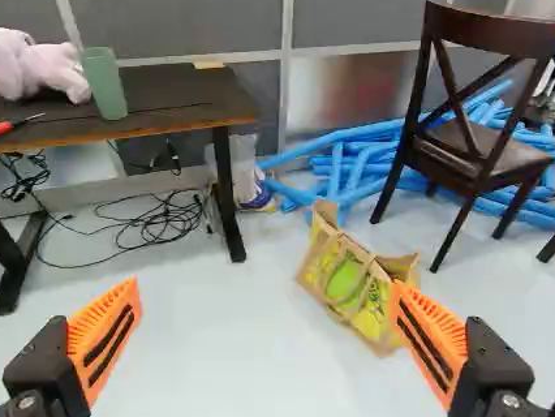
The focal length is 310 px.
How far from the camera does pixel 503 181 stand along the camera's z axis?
118.2cm

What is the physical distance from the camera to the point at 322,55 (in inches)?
61.51

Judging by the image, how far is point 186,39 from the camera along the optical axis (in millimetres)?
1335

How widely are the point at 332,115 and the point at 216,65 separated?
0.72 meters

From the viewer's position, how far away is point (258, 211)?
159.7cm

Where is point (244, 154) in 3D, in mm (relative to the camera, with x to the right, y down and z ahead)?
(-154, -247, 1450)

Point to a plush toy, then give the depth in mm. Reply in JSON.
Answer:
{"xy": [33, 68], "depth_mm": 910}

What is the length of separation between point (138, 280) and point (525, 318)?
149.0 centimetres

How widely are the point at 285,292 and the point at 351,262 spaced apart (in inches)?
11.39

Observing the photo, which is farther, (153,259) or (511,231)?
(511,231)

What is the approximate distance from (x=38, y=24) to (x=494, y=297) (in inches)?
82.37

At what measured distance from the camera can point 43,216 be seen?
1467mm

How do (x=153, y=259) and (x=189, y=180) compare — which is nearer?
(x=153, y=259)

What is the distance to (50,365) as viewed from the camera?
4.27 inches

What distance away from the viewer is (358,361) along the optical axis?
3.314ft

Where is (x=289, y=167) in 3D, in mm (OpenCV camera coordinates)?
(73, -241, 1876)

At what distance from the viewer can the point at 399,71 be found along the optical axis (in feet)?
5.78

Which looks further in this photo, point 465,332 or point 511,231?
point 511,231

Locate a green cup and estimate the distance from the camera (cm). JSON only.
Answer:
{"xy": [104, 84], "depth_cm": 82.1}
